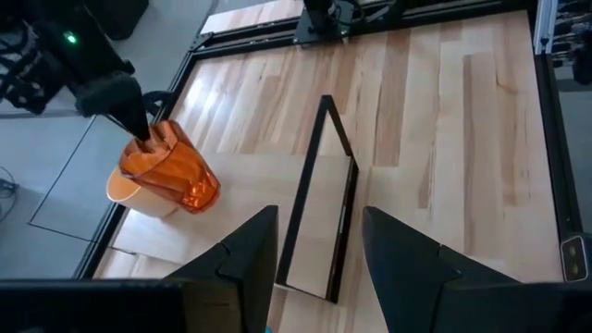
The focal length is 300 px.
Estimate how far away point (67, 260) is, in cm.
173.0
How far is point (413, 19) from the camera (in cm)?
57.1
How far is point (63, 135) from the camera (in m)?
2.505
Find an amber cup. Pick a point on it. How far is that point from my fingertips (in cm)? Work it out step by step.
Where the fingertips would meet: pixel (325, 221), depth ≈ 11.0 cm
Amber cup: pixel (163, 163), depth ≈ 34.4 cm
Forward = object depth - fingertip depth = 34.4 - 11.0 = 23.4 cm
Right of the fingertips ≈ -16.5 cm
Down from the fingertips ≈ -2.6 cm
Straight-line distance = √(forward² + right² + down²) = √(23.4² + (-16.5)² + (-2.6)²) = 28.8 cm
